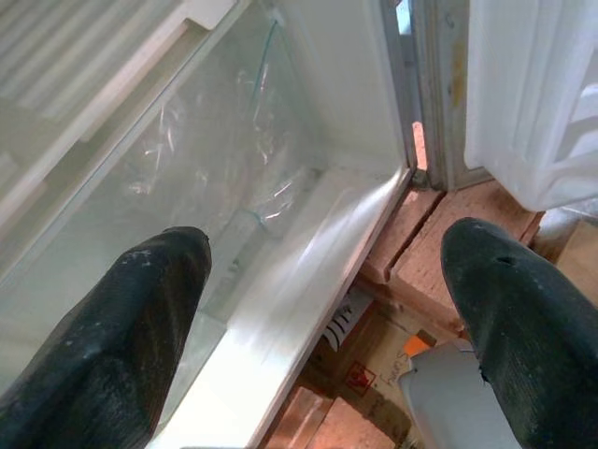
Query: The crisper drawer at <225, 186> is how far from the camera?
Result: around 33.0 cm
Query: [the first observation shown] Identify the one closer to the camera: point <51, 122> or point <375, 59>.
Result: point <51, 122>
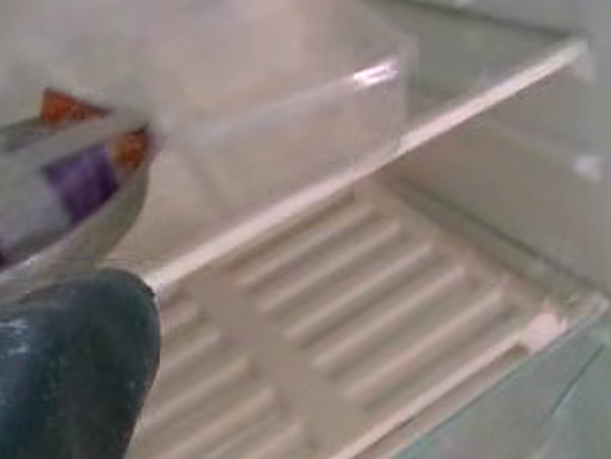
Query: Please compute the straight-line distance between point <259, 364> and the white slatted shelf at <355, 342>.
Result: around 6.0 cm
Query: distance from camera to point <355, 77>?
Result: around 33.8 cm
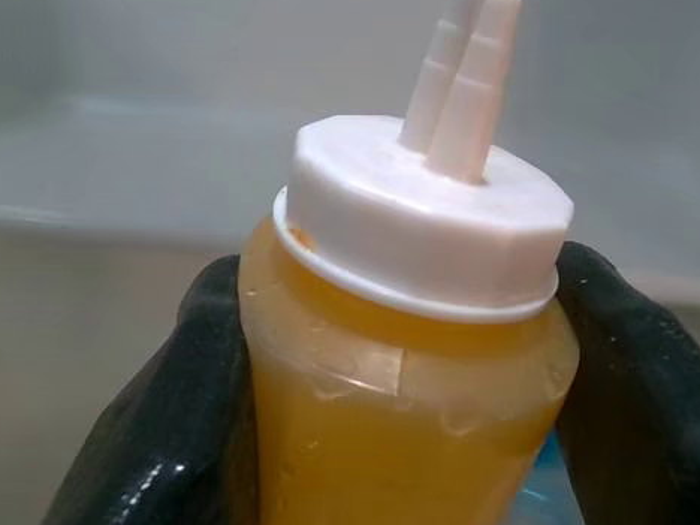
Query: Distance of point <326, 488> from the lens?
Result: around 6.8 cm
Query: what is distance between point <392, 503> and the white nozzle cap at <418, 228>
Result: around 3.2 cm
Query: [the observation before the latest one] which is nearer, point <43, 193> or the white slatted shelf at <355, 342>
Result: point <43, 193>
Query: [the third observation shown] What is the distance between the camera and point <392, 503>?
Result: around 6.8 cm
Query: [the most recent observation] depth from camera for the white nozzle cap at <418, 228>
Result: around 5.8 cm
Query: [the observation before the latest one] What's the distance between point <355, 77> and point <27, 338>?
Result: around 27.7 cm
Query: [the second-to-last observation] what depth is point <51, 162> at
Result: around 37.7 cm
